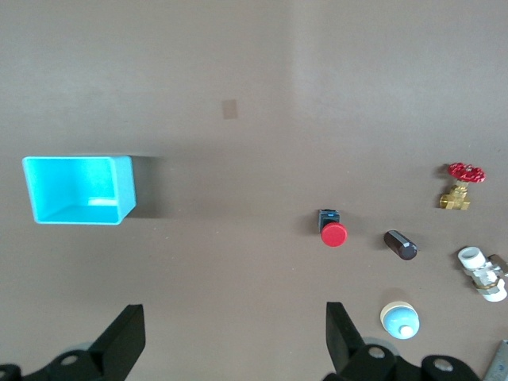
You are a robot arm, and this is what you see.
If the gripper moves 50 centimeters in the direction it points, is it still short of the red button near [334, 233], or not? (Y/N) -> N
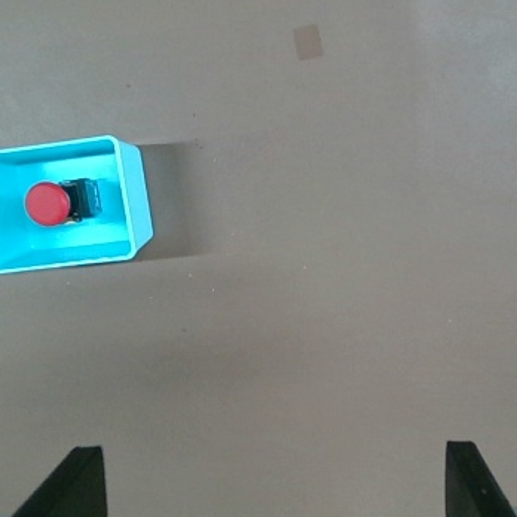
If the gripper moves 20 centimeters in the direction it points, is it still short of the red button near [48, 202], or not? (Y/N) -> Y
